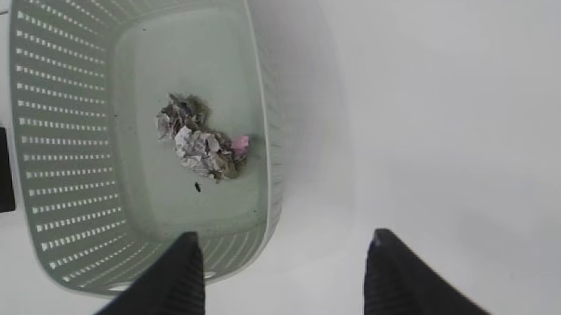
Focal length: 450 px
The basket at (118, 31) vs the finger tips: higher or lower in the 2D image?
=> The basket at (118, 31) is higher in the 2D image.
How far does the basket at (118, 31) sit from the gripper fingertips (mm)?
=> The basket at (118, 31) is located 301 millimetres from the end effector's fingertips.
